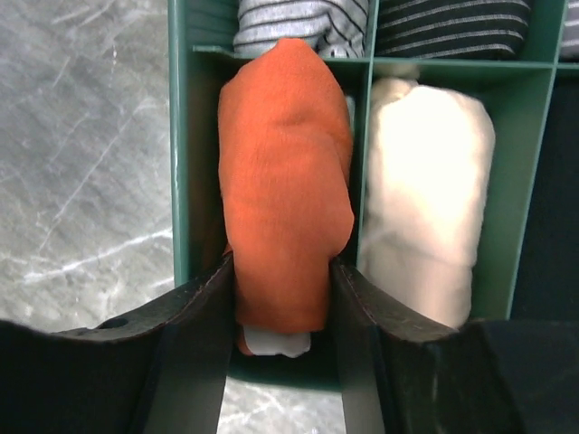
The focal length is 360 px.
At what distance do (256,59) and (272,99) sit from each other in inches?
0.74

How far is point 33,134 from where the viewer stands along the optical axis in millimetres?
212

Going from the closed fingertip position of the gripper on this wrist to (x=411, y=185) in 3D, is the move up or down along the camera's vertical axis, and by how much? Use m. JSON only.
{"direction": "up", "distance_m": 0.030}

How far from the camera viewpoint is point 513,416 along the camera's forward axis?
0.029 metres

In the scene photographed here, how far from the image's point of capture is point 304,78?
0.120m

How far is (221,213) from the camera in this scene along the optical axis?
5.73 inches

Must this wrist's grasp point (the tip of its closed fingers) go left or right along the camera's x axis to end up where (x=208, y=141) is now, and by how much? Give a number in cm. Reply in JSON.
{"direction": "left", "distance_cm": 2.7}

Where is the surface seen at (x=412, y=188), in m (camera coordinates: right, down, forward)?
(0.045, -0.010, 0.137)

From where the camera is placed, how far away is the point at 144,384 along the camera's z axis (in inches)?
2.37

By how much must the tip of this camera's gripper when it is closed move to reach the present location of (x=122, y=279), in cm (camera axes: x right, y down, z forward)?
(-10.6, 2.3, 7.6)

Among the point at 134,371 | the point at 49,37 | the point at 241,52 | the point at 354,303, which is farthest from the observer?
the point at 49,37

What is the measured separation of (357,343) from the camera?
0.269 feet

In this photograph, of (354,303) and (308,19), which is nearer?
(354,303)

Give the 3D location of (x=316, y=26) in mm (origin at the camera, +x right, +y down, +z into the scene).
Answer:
(7, -68, 127)

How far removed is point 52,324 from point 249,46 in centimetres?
22.7

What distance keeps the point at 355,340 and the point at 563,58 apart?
121 mm

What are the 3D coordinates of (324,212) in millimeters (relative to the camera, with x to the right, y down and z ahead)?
(9, -1, 121)

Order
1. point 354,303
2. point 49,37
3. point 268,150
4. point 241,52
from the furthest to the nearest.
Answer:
point 49,37 → point 241,52 → point 268,150 → point 354,303

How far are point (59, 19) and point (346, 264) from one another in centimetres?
20.8

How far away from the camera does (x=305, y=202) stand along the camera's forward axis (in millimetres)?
119

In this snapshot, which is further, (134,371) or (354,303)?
(354,303)

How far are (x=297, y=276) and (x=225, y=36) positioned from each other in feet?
0.308

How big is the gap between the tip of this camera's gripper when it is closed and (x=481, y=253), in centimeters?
8.4

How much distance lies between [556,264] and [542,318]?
23 mm

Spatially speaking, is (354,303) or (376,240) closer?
(354,303)

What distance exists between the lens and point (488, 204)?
146mm

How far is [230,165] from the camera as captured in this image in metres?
0.121
